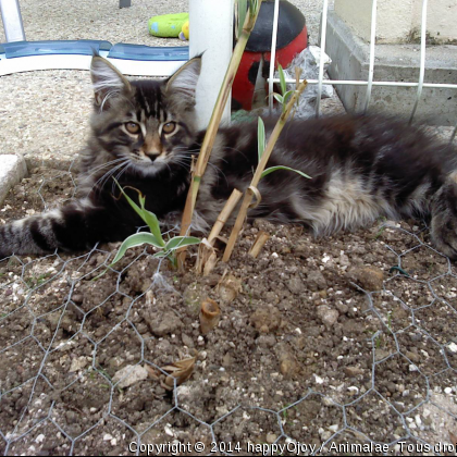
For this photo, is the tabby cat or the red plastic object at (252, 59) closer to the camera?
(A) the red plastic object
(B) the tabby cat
(B) the tabby cat
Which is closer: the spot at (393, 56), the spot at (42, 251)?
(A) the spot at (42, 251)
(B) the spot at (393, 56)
(A) the spot at (42, 251)
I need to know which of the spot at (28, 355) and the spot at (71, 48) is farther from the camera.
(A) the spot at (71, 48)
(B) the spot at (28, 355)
(A) the spot at (71, 48)
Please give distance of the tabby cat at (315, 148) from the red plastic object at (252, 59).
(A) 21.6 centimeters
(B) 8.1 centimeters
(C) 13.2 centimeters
(A) 21.6 centimeters
